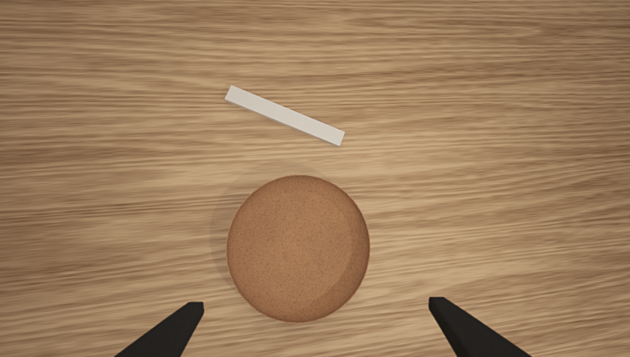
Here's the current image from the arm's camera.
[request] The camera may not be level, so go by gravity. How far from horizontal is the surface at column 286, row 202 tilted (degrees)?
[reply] 0 degrees.
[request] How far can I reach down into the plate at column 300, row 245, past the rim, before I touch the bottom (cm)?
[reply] 2.1 centimeters.
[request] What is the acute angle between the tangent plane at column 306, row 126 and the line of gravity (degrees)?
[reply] 90 degrees.
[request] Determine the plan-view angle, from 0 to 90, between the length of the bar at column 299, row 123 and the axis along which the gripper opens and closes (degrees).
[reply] 22 degrees.
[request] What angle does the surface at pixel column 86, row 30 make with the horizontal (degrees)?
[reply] 0 degrees.
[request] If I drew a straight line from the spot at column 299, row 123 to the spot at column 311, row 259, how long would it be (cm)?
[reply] 18.7 centimeters.
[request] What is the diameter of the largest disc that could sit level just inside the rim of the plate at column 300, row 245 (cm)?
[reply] 17.8 centimeters.
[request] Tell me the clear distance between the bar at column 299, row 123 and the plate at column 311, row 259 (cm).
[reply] 5.8 centimeters.
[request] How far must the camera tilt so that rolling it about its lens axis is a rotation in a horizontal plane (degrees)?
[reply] 13 degrees.
